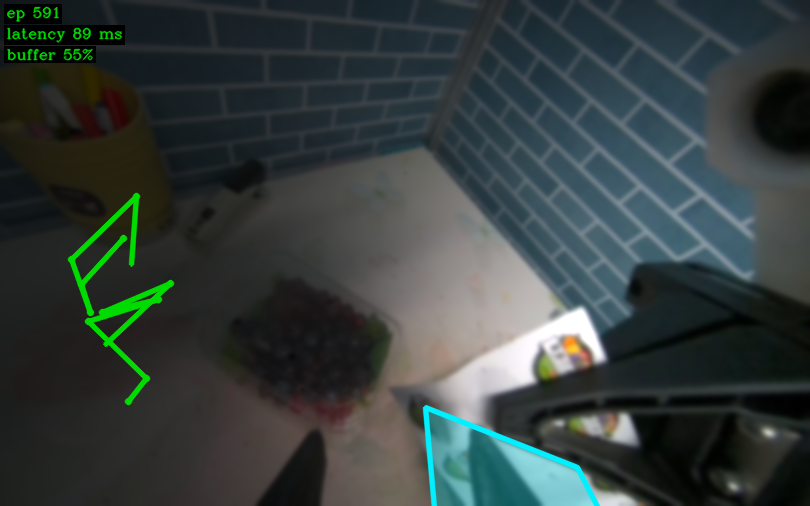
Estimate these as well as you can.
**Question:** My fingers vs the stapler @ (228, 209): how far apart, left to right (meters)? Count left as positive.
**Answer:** 0.234

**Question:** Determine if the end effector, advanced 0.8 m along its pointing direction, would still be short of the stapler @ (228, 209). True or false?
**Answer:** false

